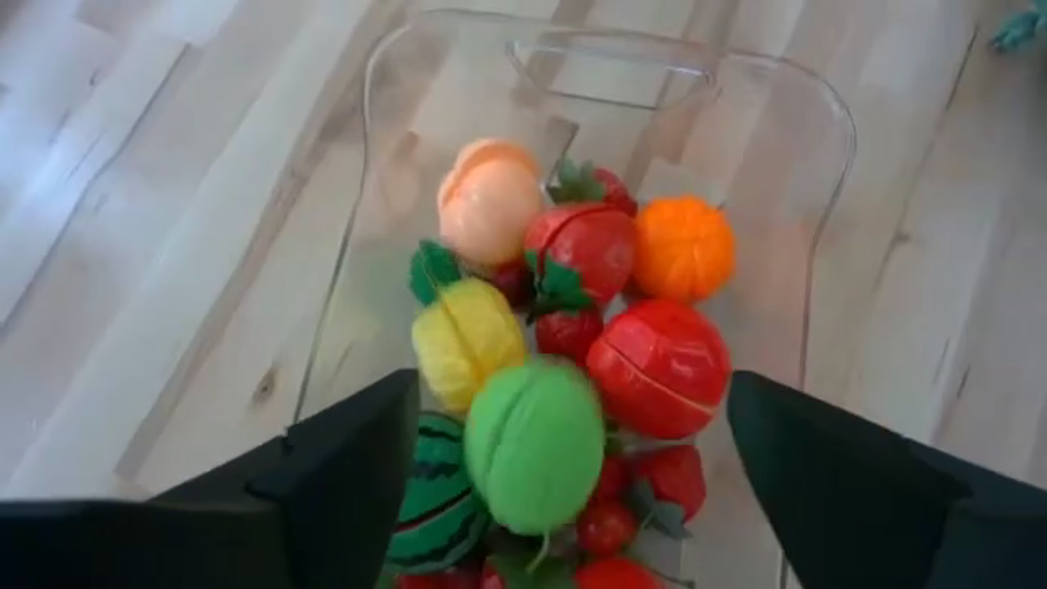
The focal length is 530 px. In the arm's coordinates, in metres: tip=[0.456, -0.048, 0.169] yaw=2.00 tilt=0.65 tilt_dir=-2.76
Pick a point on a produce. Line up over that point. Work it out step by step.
Produce: at (660, 362)
Where the gripper would land: (550, 420)
Error right in the image ≈ 0.044 m
Error up in the image ≈ 0.023 m
Image right, in the arm's axes = (cos(yaw), sin(yaw)) = (cos(2.00), sin(2.00)) = (-0.416, 0.909)
Image up, in the arm's axes = (-sin(yaw), cos(yaw)) = (-0.909, -0.416)
Move = error right × image right + error up × image up = 0.044 × (-0.416, 0.909) + 0.023 × (-0.909, -0.416) = (-0.039, 0.030) m
Goal = tip + move = (0.456, -0.048) + (-0.039, 0.030) = (0.417, -0.018) m
Length of the move = √((-0.039)² + 0.030²) = 0.049 m
Lined up to begin with (within 0.02 m)? 0.049 ≥ 0.02, so no
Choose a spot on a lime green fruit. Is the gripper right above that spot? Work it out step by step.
Lime green fruit: at (535, 418)
Where the gripper would land: (550, 420)
Error right in the image ≈ -0.005 m
Error up in the image ≈ 0.000 m
Image right, in the arm's axes = (cos(yaw), sin(yaw)) = (cos(2.00), sin(2.00)) = (-0.416, 0.909)
Image up, in the arm's axes = (-sin(yaw), cos(yaw)) = (-0.909, -0.416)
Move = error right × image right + error up × image up = -0.005 × (-0.416, 0.909) + 0.000 × (-0.909, -0.416) = (0.002, -0.005) m
Goal = tip + move = (0.456, -0.048) + (0.002, -0.005) = (0.458, -0.053) m
Length of the move = √(0.002² + (-0.005)²) = 0.005 m
Lined up (within 0.02 m)? 0.005 < 0.02, so yes
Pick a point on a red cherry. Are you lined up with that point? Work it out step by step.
Red cherry: at (568, 329)
Where the gripper would land: (550, 420)
Error right in the image ≈ 0.011 m
Error up in the image ≈ 0.040 m
Image right, in the arm's axes = (cos(yaw), sin(yaw)) = (cos(2.00), sin(2.00)) = (-0.416, 0.909)
Image up, in the arm's axes = (-sin(yaw), cos(yaw)) = (-0.909, -0.416)
Move = error right × image right + error up × image up = 0.011 × (-0.416, 0.909) + 0.040 × (-0.909, -0.416) = (-0.041, -0.007) m
Goal = tip + move = (0.456, -0.048) + (-0.041, -0.007) = (0.415, -0.055) m
Length of the move = √((-0.041)² + (-0.007)²) = 0.042 m
Lined up (within 0.02 m)? 0.042 ≥ 0.02, so no
